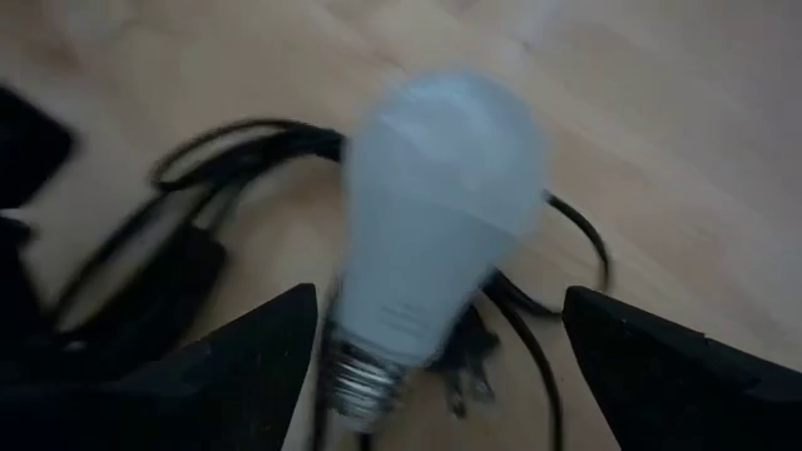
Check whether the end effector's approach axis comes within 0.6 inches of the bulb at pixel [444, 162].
No.
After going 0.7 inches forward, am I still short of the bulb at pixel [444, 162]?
No.
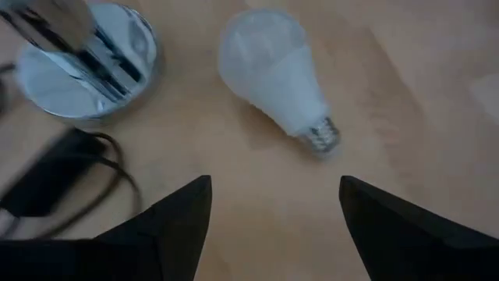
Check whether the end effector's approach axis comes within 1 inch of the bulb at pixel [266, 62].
No.
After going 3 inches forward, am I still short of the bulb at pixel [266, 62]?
No.
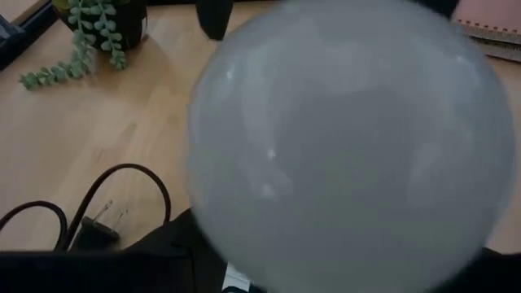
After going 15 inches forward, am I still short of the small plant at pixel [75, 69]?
No.
